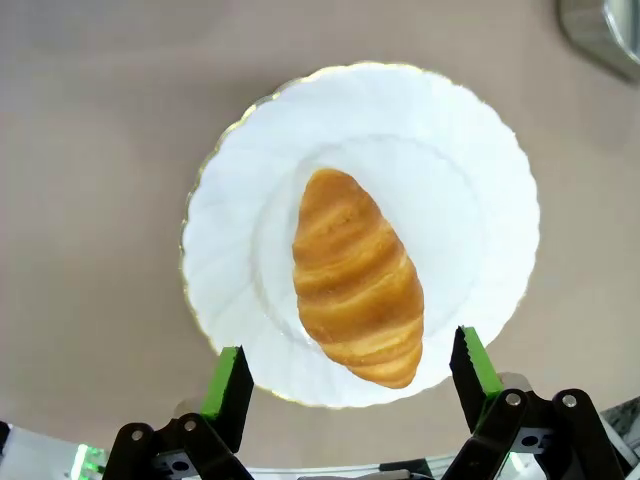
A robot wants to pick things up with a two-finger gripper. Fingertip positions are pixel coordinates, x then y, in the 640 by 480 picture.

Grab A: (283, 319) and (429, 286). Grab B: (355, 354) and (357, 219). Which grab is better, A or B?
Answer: A

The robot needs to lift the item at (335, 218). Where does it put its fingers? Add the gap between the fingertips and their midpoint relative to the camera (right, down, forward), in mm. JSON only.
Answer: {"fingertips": [[279, 311], [430, 276]], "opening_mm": 90, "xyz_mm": [21, 28, 204]}

